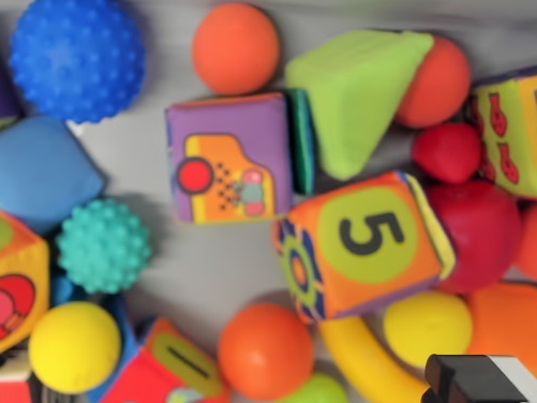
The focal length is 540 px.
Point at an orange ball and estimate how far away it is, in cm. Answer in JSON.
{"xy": [266, 344], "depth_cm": 38.6}
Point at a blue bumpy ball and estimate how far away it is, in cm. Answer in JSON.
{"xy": [77, 65], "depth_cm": 32.8}
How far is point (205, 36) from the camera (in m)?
0.353
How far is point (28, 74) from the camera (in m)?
0.337
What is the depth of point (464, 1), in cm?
33.9
